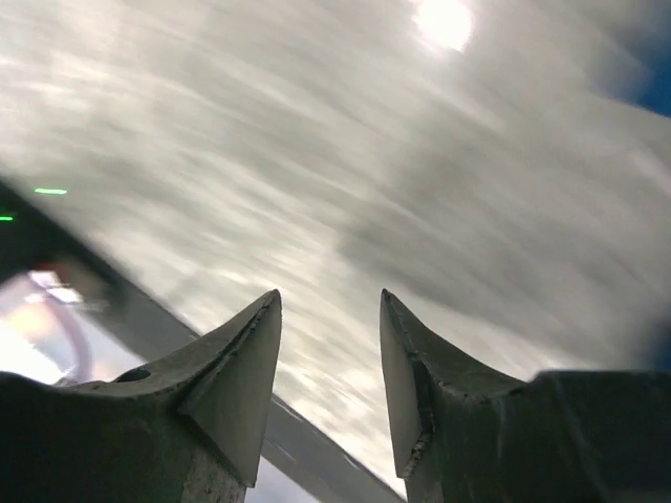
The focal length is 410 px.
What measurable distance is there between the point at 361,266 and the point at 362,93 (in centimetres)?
6.9

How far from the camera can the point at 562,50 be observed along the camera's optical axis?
9.0cm

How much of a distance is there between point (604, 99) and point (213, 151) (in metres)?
0.135

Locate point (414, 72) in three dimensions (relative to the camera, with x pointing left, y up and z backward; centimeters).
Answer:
(-1.9, 4.7, -10.8)

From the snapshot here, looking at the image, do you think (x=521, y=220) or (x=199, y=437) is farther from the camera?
(x=521, y=220)

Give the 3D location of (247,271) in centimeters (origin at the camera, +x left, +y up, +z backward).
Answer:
(4.9, -1.1, -20.9)

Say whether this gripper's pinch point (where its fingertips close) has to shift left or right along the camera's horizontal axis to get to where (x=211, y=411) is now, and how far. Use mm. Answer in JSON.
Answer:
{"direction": "left", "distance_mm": 19}

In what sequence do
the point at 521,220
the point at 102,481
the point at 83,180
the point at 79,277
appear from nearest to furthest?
the point at 102,481 → the point at 521,220 → the point at 83,180 → the point at 79,277

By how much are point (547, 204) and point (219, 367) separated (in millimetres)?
93

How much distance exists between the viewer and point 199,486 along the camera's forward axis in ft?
0.245

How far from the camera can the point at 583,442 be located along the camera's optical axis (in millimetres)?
30

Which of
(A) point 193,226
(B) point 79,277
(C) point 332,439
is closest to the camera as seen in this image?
(A) point 193,226

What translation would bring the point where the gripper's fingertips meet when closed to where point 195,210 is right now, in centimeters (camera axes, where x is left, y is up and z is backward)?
(6.7, 3.8, -5.0)

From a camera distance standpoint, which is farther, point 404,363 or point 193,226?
point 193,226

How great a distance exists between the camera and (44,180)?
0.270 m

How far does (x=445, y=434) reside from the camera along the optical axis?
0.186 feet

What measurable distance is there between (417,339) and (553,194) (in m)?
0.054

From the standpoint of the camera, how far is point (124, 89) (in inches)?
6.78

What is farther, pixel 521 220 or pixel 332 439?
pixel 332 439

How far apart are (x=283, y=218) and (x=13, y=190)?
10.04 inches

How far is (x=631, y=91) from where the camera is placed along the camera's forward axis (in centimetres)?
8.8

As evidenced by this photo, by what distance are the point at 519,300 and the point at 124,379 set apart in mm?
116

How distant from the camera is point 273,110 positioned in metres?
0.140

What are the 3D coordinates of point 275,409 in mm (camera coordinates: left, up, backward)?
(50, -116, -298)

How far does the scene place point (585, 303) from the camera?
12.4cm

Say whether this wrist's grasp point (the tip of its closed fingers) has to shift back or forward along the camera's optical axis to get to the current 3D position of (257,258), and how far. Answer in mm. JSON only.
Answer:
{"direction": "forward", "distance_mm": 48}

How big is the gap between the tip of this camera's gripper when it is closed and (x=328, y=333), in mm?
62
